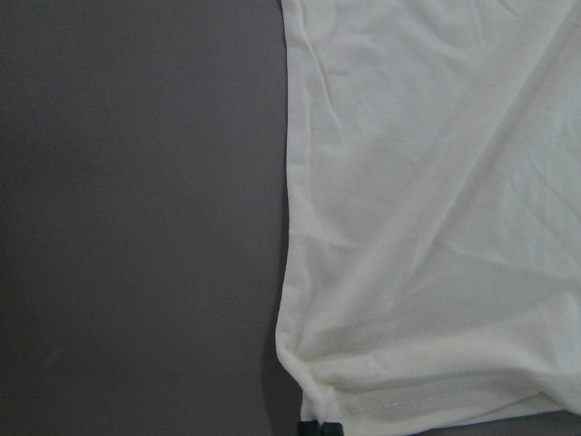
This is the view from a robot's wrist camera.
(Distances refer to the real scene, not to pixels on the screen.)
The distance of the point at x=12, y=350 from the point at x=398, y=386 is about 0.154 metres.
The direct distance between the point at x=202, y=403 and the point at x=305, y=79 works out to 0.145 metres.
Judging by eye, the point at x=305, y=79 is 0.190 metres from the camera.
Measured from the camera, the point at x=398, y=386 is 0.174 metres away.
